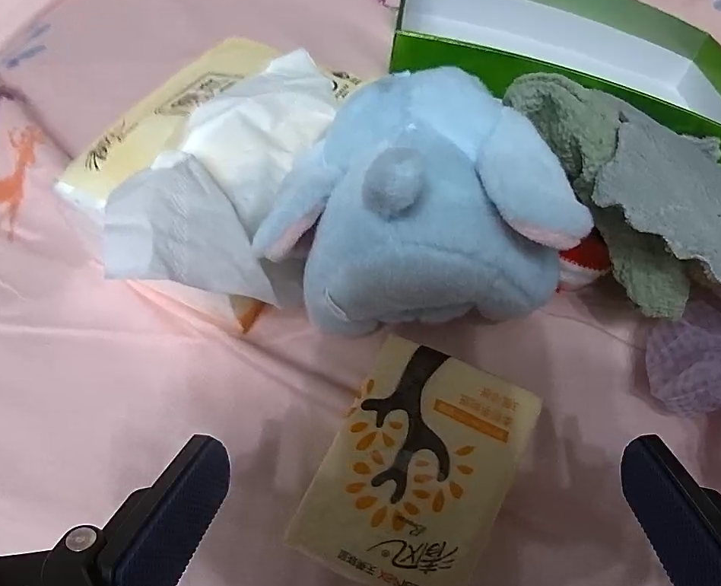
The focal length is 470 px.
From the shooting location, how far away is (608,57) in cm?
33.4

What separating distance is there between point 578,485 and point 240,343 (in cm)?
13.6

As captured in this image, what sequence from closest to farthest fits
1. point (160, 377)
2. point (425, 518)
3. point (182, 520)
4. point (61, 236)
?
point (182, 520) < point (425, 518) < point (160, 377) < point (61, 236)

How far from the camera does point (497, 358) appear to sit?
176mm

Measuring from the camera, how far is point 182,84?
0.587 ft

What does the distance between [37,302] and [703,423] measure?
303 millimetres

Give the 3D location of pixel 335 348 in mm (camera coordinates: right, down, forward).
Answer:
(-9, 21, 176)

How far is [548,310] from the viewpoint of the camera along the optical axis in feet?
0.624

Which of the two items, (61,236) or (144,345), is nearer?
(144,345)

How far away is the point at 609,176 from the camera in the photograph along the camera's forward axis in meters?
0.122

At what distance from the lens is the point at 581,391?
0.555 ft

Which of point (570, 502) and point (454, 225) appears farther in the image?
point (570, 502)

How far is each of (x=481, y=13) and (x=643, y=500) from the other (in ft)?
1.217

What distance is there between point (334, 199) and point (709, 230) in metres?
0.117

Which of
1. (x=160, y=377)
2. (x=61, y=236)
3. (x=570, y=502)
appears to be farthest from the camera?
(x=61, y=236)

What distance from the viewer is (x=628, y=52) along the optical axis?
32.3 cm

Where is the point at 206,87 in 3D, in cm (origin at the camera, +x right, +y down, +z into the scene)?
(-6.6, -8.4, 17.4)

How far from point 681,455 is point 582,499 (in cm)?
5.4

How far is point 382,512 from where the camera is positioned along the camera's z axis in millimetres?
118

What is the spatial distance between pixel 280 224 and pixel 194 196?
28 mm

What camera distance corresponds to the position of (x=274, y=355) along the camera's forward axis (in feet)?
0.565

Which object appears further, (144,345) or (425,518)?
(144,345)

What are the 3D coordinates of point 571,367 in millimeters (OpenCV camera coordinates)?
(85, 31, 175)
